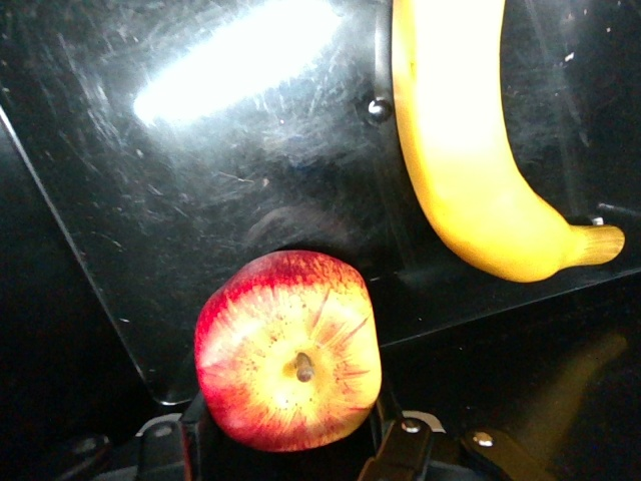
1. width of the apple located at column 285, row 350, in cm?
5.8 centimetres
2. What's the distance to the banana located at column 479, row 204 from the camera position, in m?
0.145 metres
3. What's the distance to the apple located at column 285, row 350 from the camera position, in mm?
123 millimetres
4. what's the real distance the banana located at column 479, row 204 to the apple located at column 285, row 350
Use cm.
8.8 centimetres
